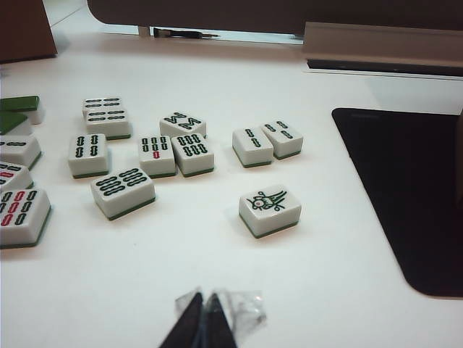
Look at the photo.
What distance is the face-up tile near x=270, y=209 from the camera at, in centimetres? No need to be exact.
Maybe 26 centimetres.

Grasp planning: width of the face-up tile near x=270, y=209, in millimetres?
Somewhere near 49 millimetres.

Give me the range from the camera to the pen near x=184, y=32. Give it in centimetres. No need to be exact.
About 69 centimetres.

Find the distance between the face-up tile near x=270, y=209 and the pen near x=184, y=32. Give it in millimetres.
Close to 553 millimetres.

